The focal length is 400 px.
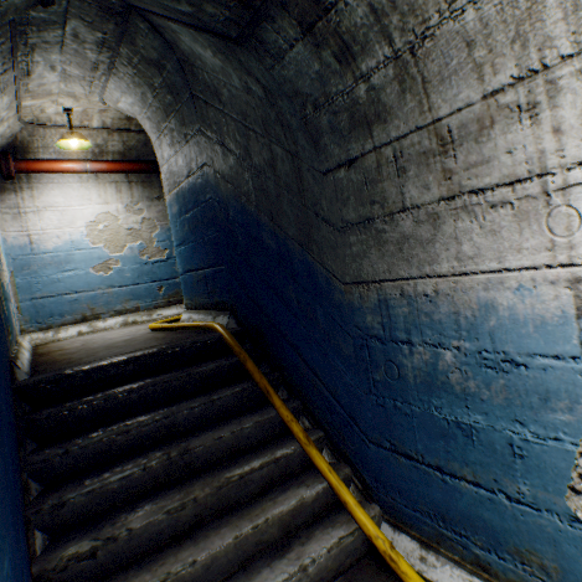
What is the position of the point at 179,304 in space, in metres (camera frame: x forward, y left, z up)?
(6.98, 1.88, -0.22)

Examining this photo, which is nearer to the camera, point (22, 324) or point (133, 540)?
point (133, 540)

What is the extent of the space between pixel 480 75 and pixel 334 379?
1.90 metres

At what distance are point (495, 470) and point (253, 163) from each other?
251 centimetres

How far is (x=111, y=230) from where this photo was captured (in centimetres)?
649

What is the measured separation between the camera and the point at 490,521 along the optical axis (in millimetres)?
1783

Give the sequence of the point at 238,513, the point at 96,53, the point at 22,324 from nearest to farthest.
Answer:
the point at 238,513 → the point at 96,53 → the point at 22,324

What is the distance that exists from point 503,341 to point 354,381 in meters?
1.07

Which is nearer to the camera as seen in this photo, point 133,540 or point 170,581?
point 170,581

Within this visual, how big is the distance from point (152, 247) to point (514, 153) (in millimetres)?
6241

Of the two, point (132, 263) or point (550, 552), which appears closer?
point (550, 552)

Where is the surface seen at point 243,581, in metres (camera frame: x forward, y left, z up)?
(2.11, 0.23, -1.48)

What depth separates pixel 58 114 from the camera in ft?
18.4

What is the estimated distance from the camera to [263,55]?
2088 mm

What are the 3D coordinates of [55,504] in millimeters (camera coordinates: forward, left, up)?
(2252, 1234, -1123)

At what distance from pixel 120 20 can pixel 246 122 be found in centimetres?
187

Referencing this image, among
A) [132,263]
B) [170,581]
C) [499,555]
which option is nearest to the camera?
[499,555]

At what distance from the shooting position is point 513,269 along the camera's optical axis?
148cm

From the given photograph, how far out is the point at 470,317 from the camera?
1676mm

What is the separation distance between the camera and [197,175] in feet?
13.2

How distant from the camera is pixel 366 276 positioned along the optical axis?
2193 mm

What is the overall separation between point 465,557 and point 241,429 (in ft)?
4.97

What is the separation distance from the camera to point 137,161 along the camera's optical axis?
6.49 m
